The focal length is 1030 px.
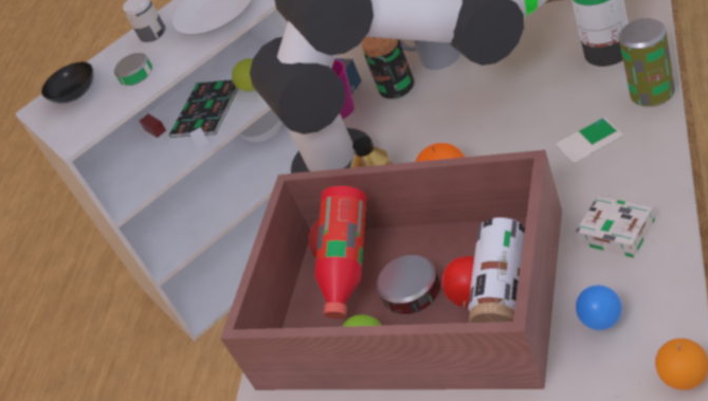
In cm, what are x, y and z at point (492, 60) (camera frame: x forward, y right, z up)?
(157.4, 21.2, 21.3)

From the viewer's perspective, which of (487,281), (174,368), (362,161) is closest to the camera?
(487,281)

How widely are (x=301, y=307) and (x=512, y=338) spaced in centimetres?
39.1

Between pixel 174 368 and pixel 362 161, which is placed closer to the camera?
pixel 362 161

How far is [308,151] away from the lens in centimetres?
160.2

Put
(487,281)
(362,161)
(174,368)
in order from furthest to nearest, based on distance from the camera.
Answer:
(174,368) > (362,161) > (487,281)

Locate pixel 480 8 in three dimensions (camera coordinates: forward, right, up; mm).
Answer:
(1512, 186, 281)

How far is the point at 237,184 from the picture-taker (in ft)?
8.853

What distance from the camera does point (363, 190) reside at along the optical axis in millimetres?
1499

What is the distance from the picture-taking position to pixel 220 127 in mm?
2519

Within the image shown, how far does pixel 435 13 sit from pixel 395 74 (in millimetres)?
218

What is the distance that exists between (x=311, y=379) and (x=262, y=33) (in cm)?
150.6

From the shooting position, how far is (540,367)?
1254mm

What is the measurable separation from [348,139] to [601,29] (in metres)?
0.427

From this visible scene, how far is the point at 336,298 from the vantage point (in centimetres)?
138.5

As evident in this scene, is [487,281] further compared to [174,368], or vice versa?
[174,368]

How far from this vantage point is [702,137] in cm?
259.8

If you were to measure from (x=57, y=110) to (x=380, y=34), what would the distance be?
1.141 m

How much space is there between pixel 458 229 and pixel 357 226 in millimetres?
168

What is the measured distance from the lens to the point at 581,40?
164.6 centimetres

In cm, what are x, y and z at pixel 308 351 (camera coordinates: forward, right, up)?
(131.6, -5.8, -19.4)

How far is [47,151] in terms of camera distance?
7.957 ft
